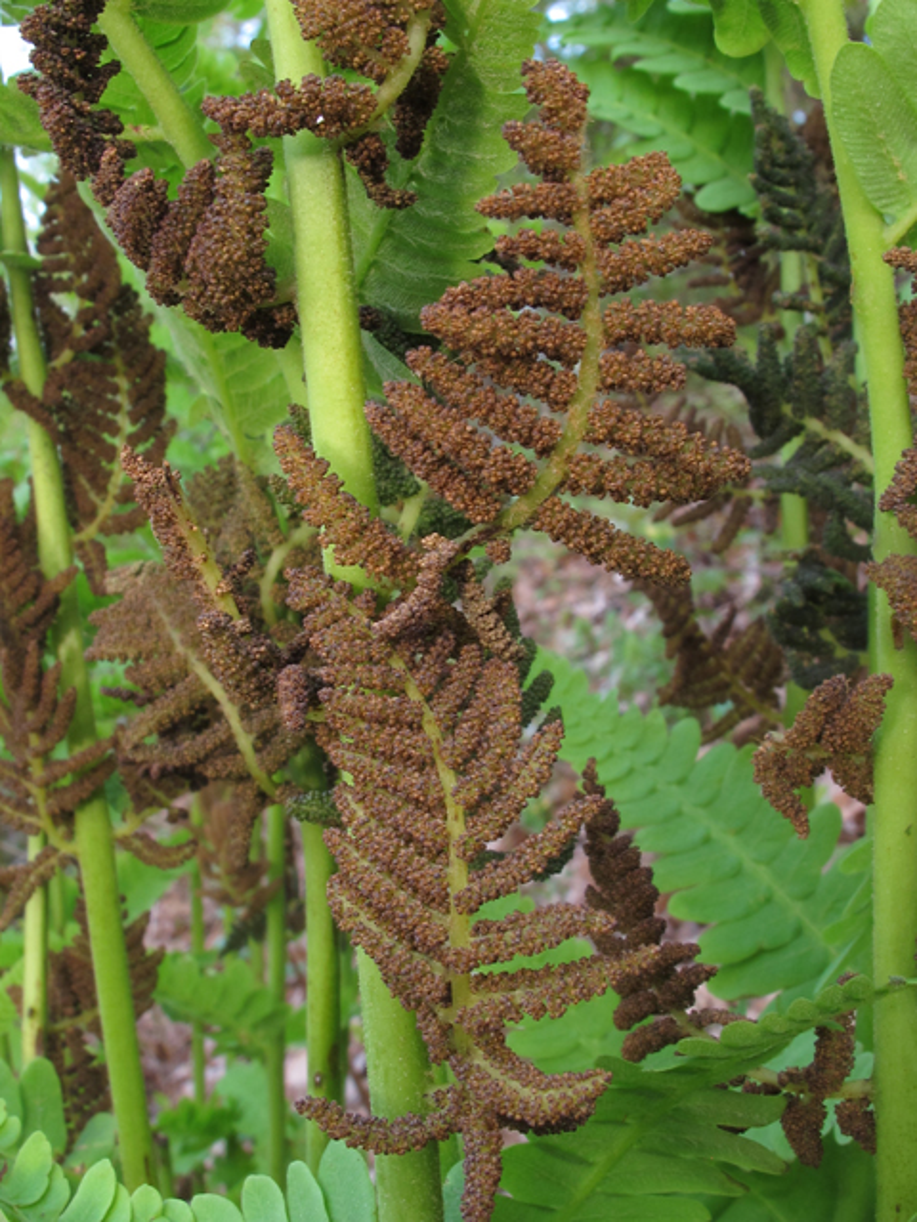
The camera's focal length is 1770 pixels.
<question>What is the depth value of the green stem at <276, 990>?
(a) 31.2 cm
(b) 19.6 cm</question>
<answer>(a)</answer>
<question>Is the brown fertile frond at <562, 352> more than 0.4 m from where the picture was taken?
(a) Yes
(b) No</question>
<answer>(b)</answer>
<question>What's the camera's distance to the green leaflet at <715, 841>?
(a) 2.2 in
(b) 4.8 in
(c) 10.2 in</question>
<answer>(c)</answer>
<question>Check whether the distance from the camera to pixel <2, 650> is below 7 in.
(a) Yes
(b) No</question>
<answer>(b)</answer>
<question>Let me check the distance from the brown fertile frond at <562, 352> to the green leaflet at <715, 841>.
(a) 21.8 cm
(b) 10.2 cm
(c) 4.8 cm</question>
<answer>(b)</answer>
